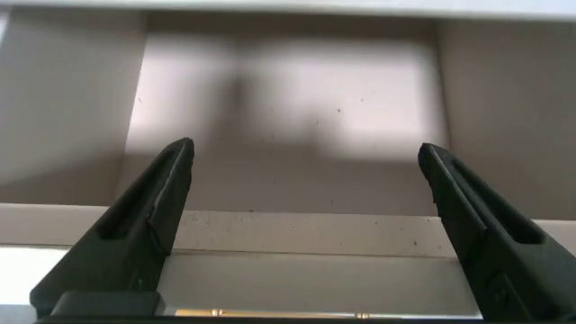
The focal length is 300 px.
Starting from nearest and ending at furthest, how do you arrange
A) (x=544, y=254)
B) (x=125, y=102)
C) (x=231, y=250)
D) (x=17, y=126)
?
(x=544, y=254) → (x=231, y=250) → (x=17, y=126) → (x=125, y=102)

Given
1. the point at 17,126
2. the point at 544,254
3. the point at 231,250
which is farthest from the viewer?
the point at 17,126

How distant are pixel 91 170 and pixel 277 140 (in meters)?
0.175

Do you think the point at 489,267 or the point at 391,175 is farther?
the point at 391,175

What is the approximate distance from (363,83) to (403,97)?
4.9 cm

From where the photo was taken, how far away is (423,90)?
0.337m

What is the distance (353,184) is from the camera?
0.315m

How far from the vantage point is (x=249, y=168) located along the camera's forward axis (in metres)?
0.315

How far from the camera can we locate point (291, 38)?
345 millimetres

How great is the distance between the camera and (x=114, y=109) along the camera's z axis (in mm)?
273

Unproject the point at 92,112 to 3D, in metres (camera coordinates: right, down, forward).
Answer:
(-0.163, -0.040, 0.244)

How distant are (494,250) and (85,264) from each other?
0.112 meters

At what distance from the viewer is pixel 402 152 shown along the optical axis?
32.3 cm

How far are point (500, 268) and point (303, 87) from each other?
0.280 m

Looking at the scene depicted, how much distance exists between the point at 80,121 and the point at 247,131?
5.99 inches

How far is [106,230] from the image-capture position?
82 millimetres

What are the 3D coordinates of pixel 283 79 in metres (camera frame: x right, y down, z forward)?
(-0.003, -0.093, 0.337)

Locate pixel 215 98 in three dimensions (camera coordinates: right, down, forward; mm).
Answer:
(-80, -70, 331)

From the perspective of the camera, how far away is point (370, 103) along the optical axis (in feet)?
1.095

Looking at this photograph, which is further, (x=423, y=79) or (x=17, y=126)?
(x=423, y=79)

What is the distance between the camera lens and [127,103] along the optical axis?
295mm

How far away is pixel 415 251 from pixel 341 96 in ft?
0.802
